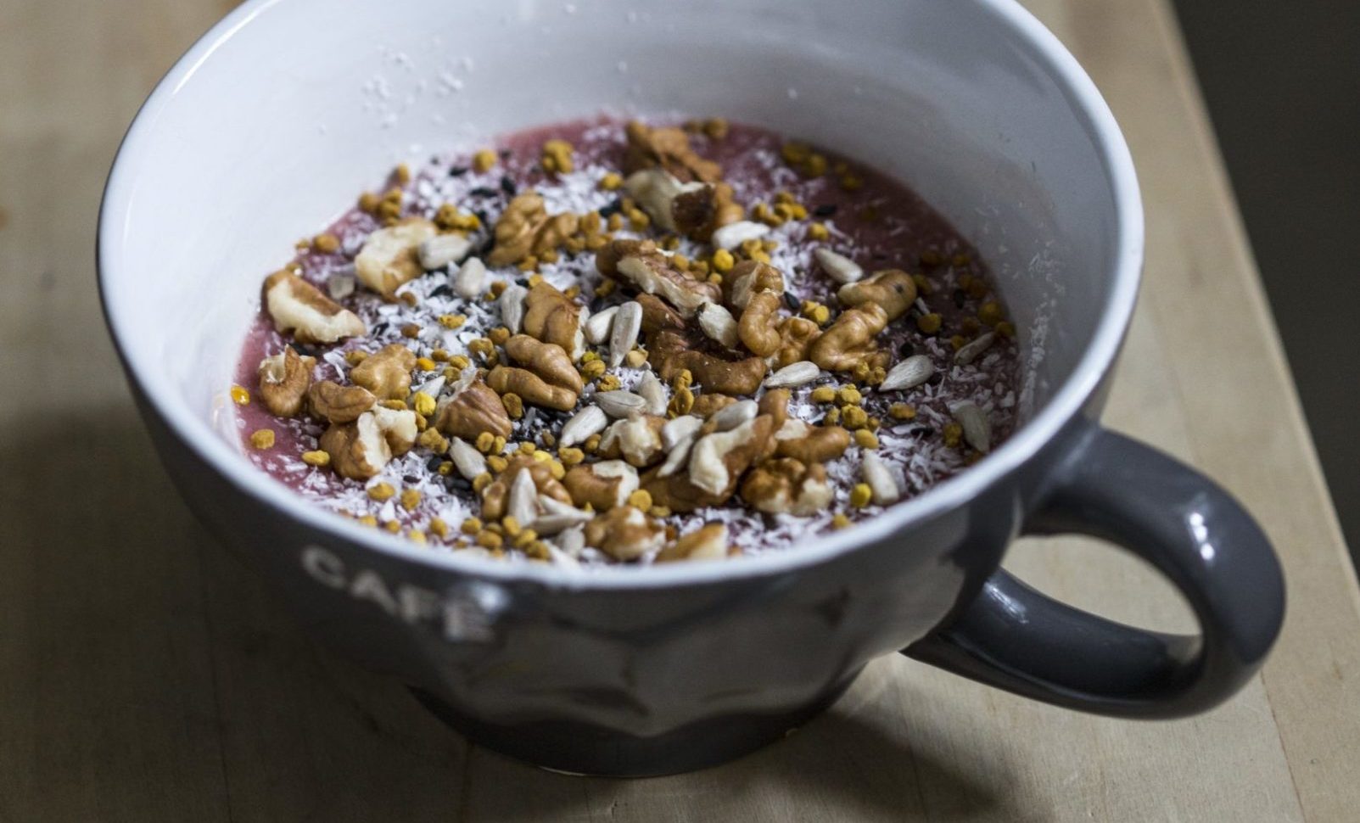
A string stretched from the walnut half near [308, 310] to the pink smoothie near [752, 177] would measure 6.6 centimeters.
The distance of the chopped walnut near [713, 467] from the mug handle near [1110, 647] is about 5.1 centimeters.
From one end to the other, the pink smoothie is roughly 10.0 centimeters.
